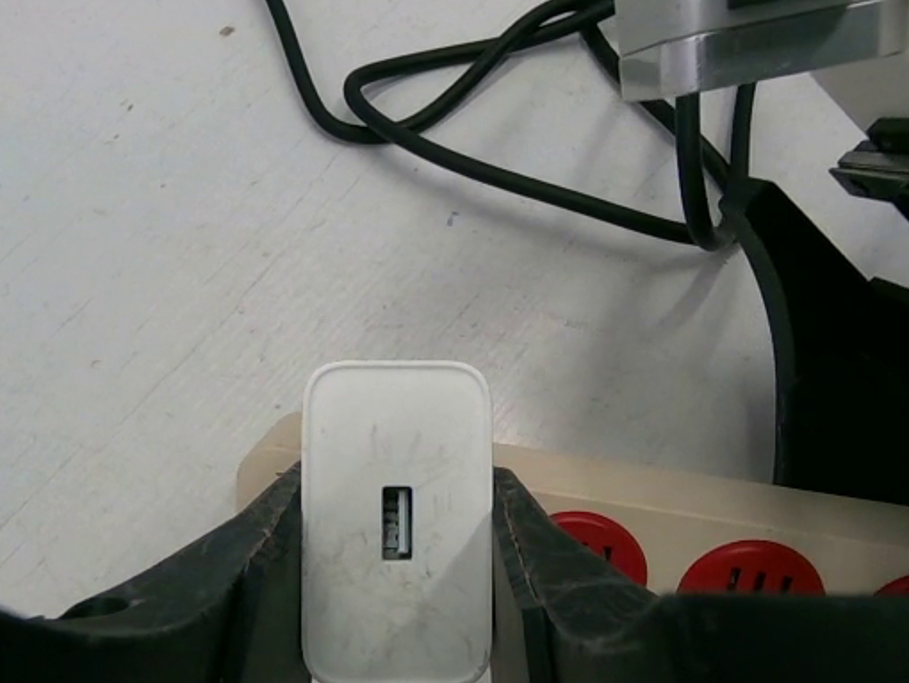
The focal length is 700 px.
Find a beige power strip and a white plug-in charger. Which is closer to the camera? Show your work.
Beige power strip: at (863, 548), depth: about 17.1 cm
White plug-in charger: at (396, 432), depth: about 11.8 cm
Compare the depths: 11.8 < 17.1
Closer to the camera: white plug-in charger
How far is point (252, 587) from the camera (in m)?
0.086
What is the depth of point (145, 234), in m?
0.269
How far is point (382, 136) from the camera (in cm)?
26.4
